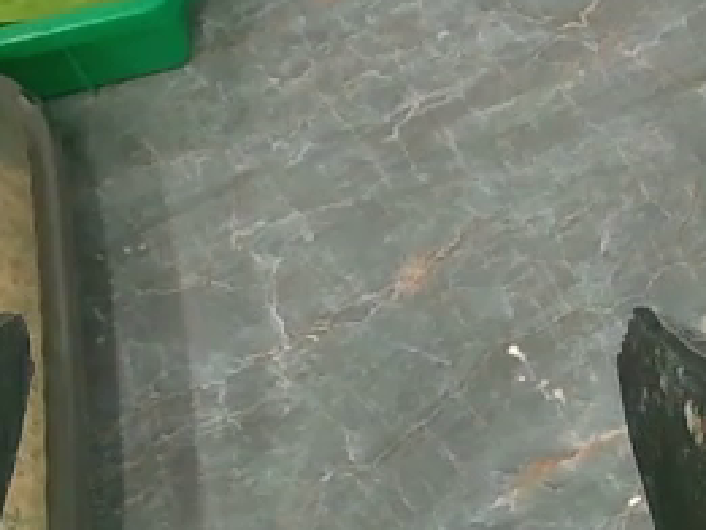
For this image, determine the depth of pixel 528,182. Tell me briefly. 47 cm from the camera.
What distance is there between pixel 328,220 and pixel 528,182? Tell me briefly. Roughly 9 cm in a straight line.
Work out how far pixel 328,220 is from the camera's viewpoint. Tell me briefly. Approximately 48 cm.
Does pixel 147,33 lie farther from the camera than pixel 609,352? Yes.
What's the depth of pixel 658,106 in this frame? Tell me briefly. About 47 cm.
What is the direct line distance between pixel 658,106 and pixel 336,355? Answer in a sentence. They're about 18 cm apart.
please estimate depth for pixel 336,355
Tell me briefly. Approximately 45 cm.
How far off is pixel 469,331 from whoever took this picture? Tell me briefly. 44 cm from the camera.
